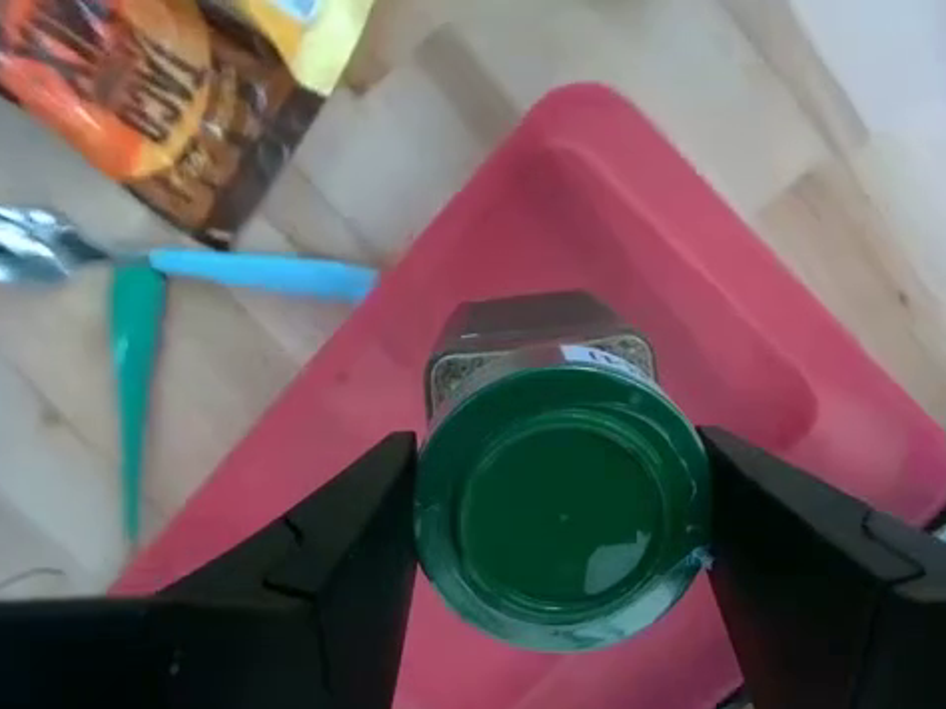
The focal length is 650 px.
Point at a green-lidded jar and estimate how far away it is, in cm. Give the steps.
Location: (563, 462)
Endpoints: (420, 472), (707, 472)
Span in pixels = 707 - 420 = 287 px
Physical span ≈ 4.2 cm
Distance from the camera = focal length × physical span / span in pixels = 650 × 4.2 / 287 = 9.5 cm
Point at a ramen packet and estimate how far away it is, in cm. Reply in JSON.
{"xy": [182, 86], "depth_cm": 22.8}
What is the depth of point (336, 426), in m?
0.269
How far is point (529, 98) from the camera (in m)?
0.241
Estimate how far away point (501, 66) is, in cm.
23.8
